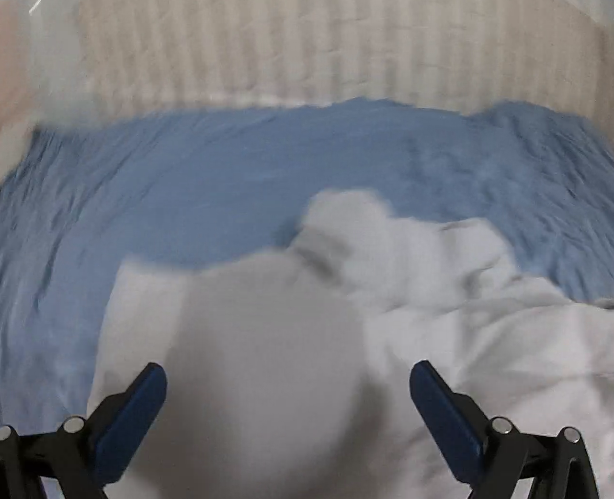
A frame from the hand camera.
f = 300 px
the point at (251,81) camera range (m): 0.759
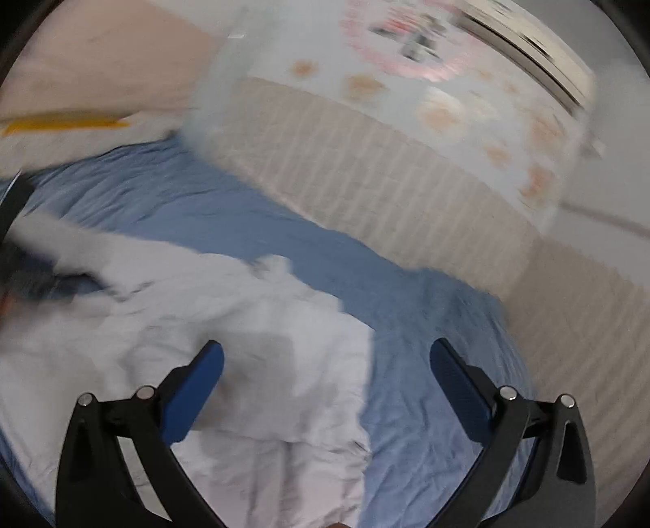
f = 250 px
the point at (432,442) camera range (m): 0.372
